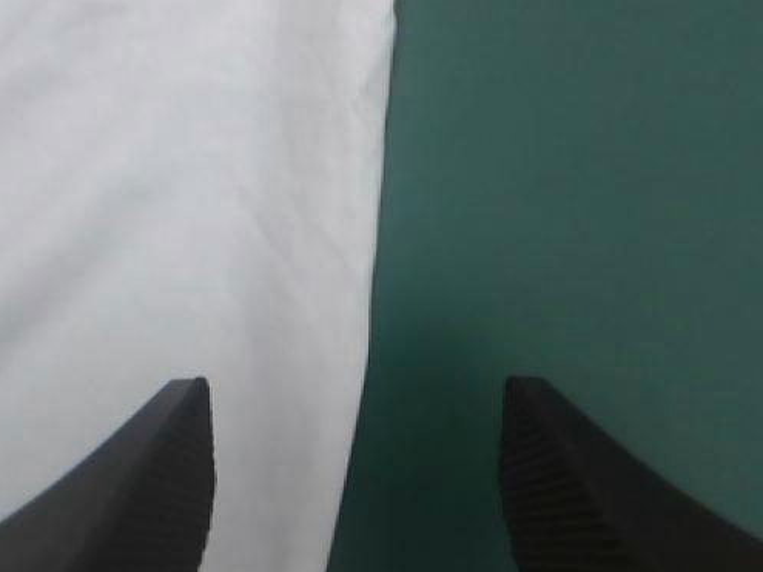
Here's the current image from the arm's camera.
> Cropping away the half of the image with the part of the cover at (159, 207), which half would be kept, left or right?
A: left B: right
B: right
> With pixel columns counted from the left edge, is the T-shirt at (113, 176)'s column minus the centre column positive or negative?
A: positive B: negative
B: negative
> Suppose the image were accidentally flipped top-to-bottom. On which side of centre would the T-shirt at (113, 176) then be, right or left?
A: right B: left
B: left
